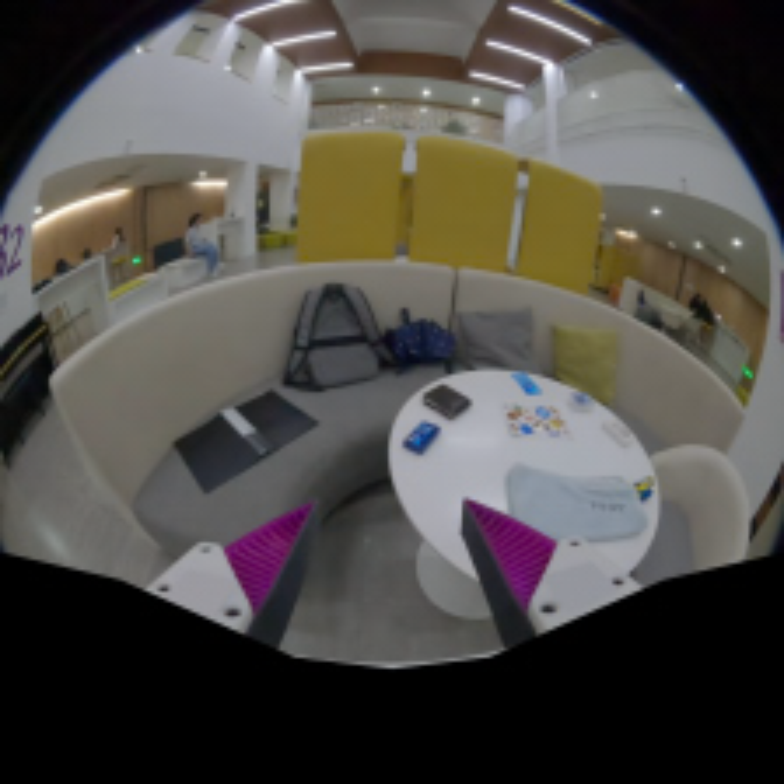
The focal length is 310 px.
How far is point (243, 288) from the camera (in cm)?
107.1
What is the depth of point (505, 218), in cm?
140.9
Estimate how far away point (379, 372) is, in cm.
145.2
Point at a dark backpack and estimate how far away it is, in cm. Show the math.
Pixel: (337, 341)
Edges: (306, 297), (344, 383)
Size in the image = √((344 - 306)² + (383 - 297)²) = 94 px
Real size ≈ 42.4 cm
Depth = focal length × real size / size in the image = 310 × 42.4 / 94 = 139.8 cm
